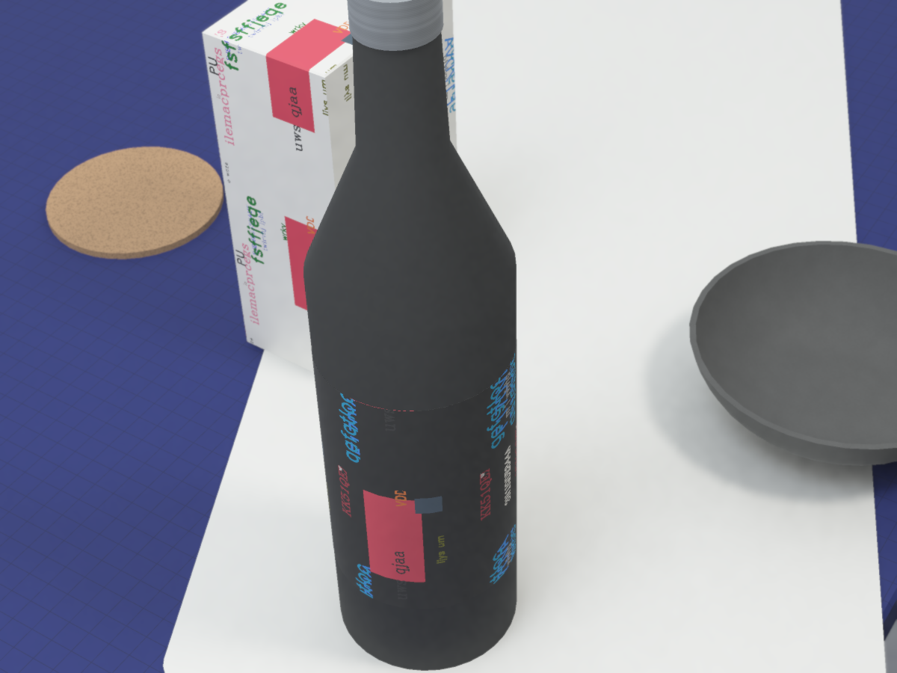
Guess how far the surface at (260,168) is from the lens.
A: 37 centimeters B: 76 centimeters C: 53 centimeters

B

Roughly how much farther back than the bottle @ (415,363) is the coaster @ (134,203)?
A: 66 centimeters B: 36 centimeters C: 19 centimeters

B

Identify whichever of the surface at (400,499) and the surface at (453,57) lies farther from the camera.
A: the surface at (453,57) B: the surface at (400,499)

A

